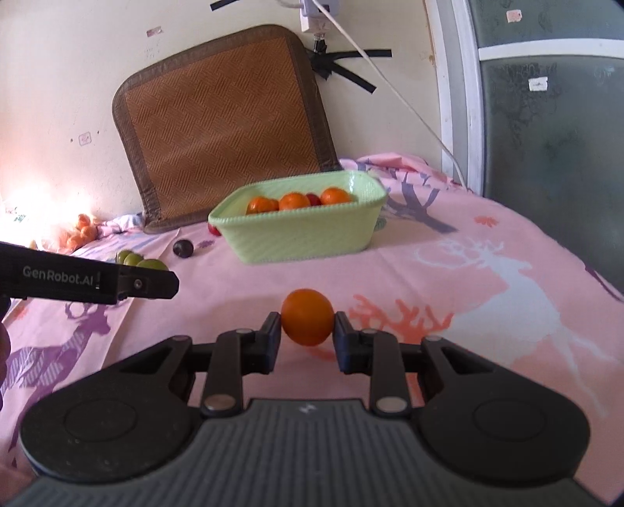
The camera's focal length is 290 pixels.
- Would a student be correct in claiming the camera is closer to the dark fruit near (183, 247) than to the orange near (306, 310)?
- no
- Between the green fruit near (133, 256) and the orange near (306, 310), which would min() with key set to pixel x return, the orange near (306, 310) or the green fruit near (133, 256)?
- the green fruit
- Which side of the dark fruit near (183, 247), right or left as the camera sees it, would you poke so that it slides closer to the orange near (306, 310)?
- left
- Of the statements the orange near (306, 310) is nearer or the green fruit near (133, 256) is nearer, regarding closeness to the lens, which one holds?
- the orange is nearer
